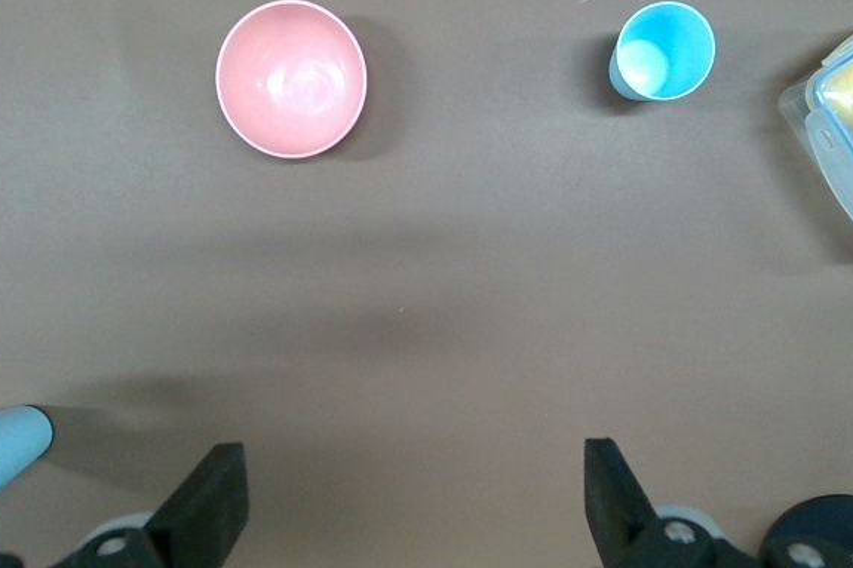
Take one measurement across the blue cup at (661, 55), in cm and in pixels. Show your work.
Actual span ≈ 8.3 cm
Opposite edges: (661, 3), (661, 100)
Span in pixels = 100 - 3 = 97 px
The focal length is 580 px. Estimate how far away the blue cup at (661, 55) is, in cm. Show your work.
Depth = focal length · actual span / span in pixels = 580 · 8.3 / 97 = 49.6 cm
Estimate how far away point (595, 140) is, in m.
0.54
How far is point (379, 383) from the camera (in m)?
0.58
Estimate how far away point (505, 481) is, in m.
0.58
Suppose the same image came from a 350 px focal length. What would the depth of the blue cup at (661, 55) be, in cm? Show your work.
Depth = focal length · actual span / span in pixels = 350 · 8.3 / 97 = 29.9 cm
